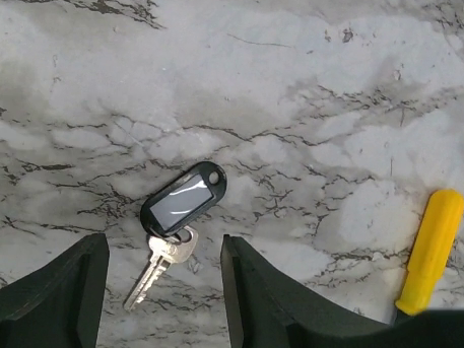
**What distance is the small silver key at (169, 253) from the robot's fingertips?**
Approx. 5.2 cm

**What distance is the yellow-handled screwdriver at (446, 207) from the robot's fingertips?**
Approx. 19.4 cm

